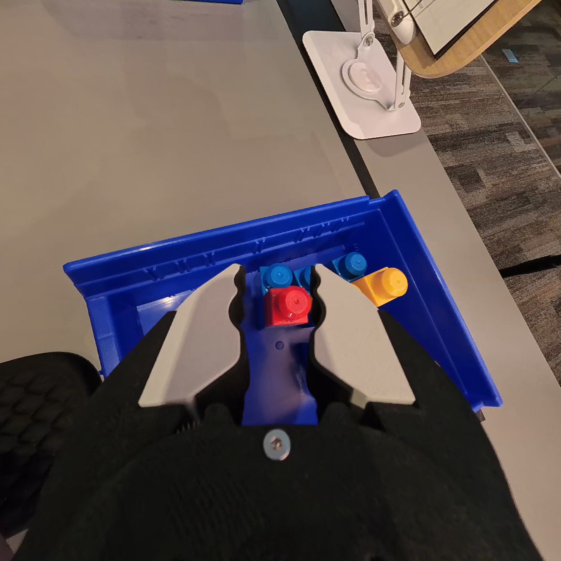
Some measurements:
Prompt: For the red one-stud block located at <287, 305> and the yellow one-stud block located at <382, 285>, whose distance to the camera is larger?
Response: yellow one-stud block

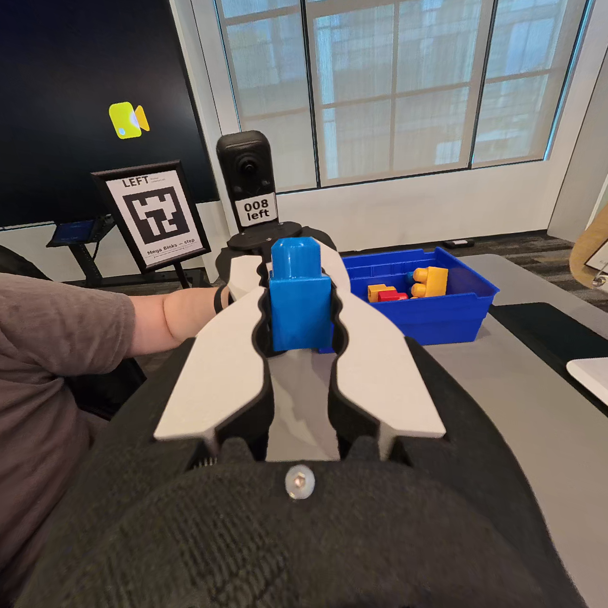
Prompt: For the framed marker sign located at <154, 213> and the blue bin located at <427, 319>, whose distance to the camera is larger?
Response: framed marker sign

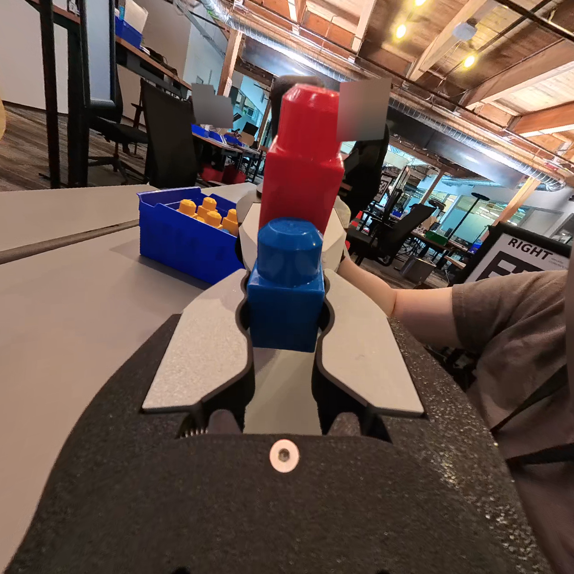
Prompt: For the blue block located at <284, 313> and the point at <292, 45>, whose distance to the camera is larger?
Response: point at <292, 45>

